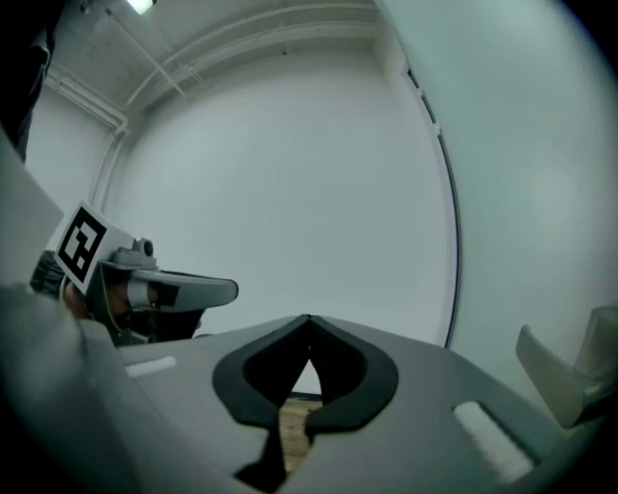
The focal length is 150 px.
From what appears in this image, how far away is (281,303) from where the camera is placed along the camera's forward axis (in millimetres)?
727

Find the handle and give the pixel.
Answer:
(575, 375)

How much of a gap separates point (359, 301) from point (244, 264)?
61.1cm

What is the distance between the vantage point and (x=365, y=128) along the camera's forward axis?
692 mm

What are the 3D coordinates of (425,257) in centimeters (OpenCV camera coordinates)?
(55.1, 5.4, 60.4)

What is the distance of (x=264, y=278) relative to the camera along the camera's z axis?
2.432ft

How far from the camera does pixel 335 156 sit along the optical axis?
714 mm

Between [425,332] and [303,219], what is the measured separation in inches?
33.44

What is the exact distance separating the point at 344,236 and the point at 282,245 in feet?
1.007

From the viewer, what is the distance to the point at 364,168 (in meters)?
0.685

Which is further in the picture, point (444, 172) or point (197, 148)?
point (197, 148)

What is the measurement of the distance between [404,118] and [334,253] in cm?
92.0

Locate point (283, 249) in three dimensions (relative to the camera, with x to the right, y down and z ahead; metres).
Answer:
(-0.127, 0.015, 0.733)

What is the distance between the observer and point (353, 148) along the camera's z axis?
0.700 m

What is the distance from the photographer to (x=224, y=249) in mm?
776

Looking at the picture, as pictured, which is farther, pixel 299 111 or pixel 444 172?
pixel 299 111

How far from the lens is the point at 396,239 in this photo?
63.9 centimetres
